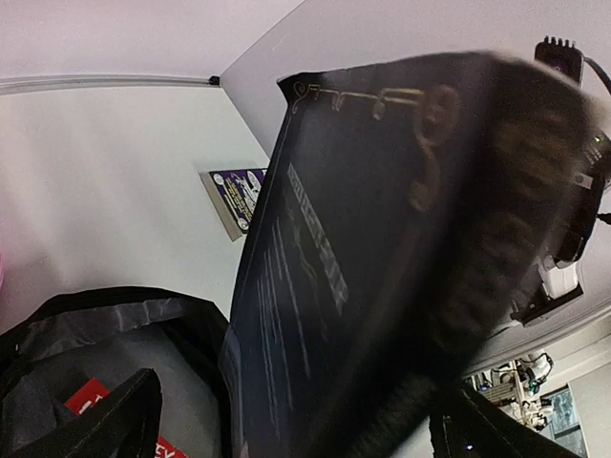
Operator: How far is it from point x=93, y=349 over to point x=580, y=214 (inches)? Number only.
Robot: 17.0
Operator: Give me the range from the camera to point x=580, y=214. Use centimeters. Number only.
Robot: 15.6
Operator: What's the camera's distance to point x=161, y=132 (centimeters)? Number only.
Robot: 53.1
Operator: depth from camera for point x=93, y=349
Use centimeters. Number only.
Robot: 27.0
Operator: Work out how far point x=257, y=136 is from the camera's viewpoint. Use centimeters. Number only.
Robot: 81.6
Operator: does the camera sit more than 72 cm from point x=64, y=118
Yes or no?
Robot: No.
